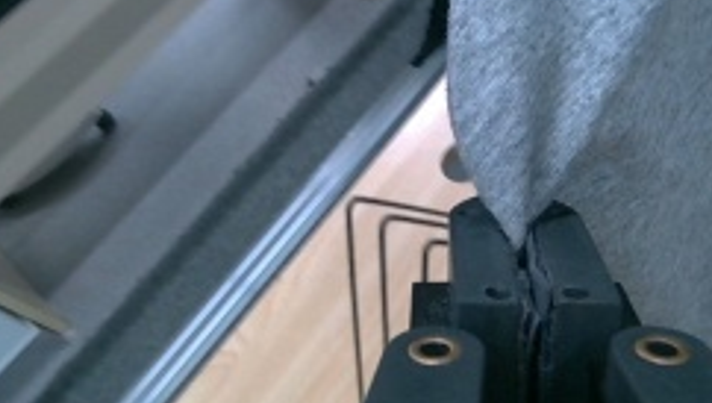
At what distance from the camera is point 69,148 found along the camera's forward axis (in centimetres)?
186.3

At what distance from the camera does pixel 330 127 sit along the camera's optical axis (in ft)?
5.10

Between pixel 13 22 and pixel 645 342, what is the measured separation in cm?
138.3

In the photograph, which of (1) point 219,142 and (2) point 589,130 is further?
(1) point 219,142

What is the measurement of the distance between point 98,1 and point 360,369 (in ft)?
3.63

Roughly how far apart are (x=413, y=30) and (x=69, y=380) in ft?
3.71

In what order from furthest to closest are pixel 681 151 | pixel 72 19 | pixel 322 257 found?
pixel 72 19, pixel 322 257, pixel 681 151

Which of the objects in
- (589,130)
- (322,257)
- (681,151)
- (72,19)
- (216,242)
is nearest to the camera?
(589,130)

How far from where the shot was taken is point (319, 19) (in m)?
1.82

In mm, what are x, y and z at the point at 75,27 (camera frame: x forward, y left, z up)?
(1320, 536, 335)

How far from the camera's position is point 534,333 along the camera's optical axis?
0.270 feet

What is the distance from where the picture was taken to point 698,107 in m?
0.12

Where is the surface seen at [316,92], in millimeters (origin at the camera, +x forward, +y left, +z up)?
(1650, 94, 275)

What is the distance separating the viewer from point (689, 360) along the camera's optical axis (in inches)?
2.52

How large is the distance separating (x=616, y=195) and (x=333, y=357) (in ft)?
1.38

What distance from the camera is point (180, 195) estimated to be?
5.367 feet

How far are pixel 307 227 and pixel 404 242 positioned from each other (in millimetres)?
883

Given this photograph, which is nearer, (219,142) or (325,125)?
(325,125)

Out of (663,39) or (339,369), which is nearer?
(663,39)

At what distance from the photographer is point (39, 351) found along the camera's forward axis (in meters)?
1.49

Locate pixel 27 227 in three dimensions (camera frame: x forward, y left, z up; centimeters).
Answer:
(180.3, 85.2, -7.1)

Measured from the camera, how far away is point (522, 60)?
90 mm

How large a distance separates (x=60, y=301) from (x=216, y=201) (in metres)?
0.43
